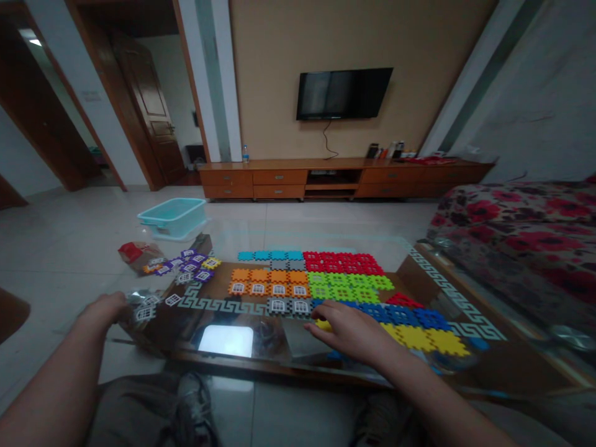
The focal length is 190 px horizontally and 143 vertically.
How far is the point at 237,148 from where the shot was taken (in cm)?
193.9

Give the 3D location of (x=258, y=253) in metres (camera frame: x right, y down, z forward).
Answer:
(-0.134, 0.134, 0.639)

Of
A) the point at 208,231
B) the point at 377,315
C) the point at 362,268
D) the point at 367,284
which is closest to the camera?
the point at 377,315

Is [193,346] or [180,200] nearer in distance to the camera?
[193,346]

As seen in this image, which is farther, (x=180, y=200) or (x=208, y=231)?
(x=208, y=231)

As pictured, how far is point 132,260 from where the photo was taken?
3.090ft

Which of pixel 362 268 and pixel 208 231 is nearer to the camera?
pixel 362 268

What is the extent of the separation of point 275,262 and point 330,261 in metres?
0.174

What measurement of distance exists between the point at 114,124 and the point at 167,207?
79.42 inches

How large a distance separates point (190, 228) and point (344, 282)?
23.49 inches

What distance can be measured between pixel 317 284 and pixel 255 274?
17.2cm

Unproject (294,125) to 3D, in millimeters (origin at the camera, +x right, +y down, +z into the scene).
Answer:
(-42, -1248, 1895)

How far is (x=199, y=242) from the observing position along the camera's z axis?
797mm

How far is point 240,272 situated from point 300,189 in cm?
159.1

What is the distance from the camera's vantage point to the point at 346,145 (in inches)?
82.61

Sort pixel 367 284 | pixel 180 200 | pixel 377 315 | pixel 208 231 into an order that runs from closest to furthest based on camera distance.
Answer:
pixel 377 315
pixel 367 284
pixel 180 200
pixel 208 231

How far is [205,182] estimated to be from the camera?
5.688ft

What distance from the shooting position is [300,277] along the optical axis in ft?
1.825

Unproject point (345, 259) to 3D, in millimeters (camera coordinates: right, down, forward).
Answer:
(144, 151, 664)

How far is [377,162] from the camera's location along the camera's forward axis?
7.546ft

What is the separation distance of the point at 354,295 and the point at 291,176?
161.4 cm

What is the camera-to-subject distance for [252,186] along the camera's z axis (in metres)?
1.846

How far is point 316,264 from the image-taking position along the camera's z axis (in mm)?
618
